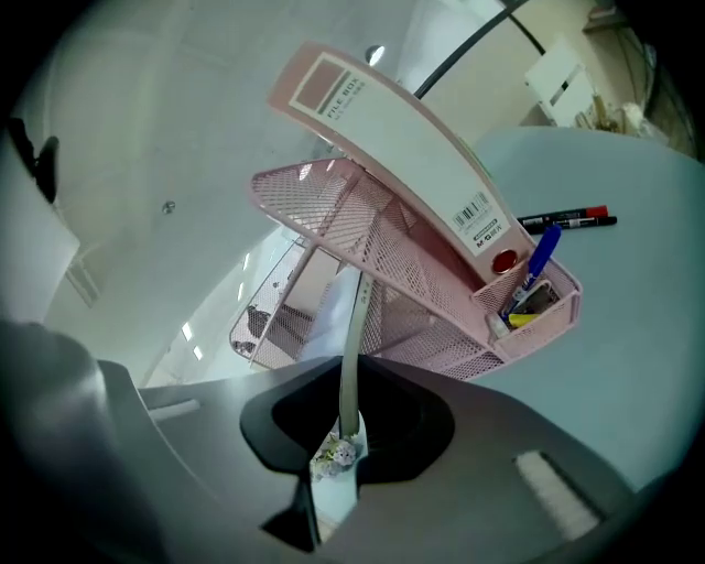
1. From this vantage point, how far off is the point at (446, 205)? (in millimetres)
About 111 millimetres.
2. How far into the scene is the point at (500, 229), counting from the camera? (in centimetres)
11.4 centimetres.
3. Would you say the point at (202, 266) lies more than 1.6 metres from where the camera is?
Yep
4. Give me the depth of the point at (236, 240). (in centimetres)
279.9 centimetres, roughly.
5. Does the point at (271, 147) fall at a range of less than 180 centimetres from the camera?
Nope
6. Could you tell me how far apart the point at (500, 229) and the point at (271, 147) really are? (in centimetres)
Roughly 470.2 centimetres in a straight line.
